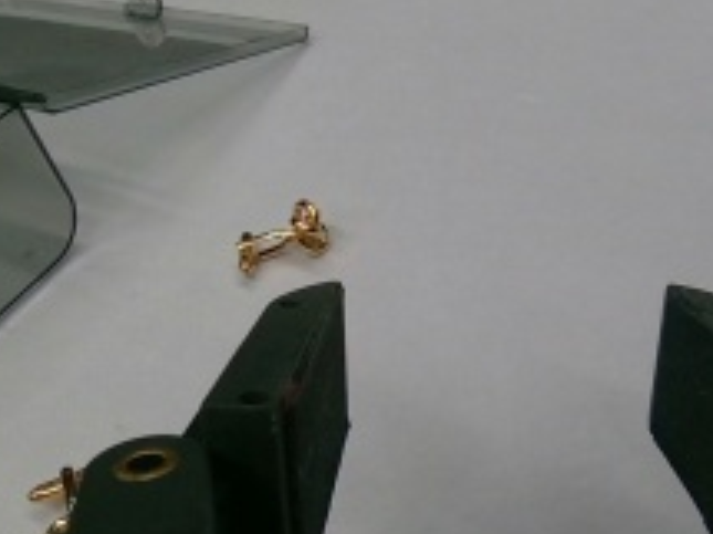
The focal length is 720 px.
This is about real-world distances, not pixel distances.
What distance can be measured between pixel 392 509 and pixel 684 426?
7.1 centimetres

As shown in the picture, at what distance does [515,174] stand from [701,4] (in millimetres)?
121

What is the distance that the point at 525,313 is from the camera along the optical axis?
0.173 metres

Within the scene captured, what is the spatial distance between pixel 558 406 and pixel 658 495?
0.028 meters

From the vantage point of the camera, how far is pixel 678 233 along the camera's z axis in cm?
18.2

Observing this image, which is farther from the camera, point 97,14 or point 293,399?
point 97,14

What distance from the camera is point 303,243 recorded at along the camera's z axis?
0.662 ft

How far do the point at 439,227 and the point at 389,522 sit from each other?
88mm

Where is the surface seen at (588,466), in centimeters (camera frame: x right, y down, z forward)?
(4.7, 4.1, 14.0)

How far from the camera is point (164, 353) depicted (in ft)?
0.611

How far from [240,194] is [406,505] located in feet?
0.393

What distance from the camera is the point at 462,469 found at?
146mm

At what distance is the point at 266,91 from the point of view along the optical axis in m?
0.271

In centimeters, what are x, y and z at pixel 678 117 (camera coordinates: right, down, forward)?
(10.0, -4.7, 21.8)

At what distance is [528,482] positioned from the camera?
141mm

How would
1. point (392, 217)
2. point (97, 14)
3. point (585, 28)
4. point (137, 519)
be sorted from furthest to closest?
point (97, 14) > point (585, 28) > point (392, 217) > point (137, 519)

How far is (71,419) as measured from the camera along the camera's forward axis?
177 mm

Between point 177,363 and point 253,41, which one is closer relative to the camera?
point 177,363

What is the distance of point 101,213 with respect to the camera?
0.768ft

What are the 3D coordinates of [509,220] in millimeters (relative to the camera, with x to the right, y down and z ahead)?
(43, -13, 198)

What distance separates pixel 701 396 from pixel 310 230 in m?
0.129

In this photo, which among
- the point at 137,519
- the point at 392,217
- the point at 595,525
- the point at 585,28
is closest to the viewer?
the point at 137,519
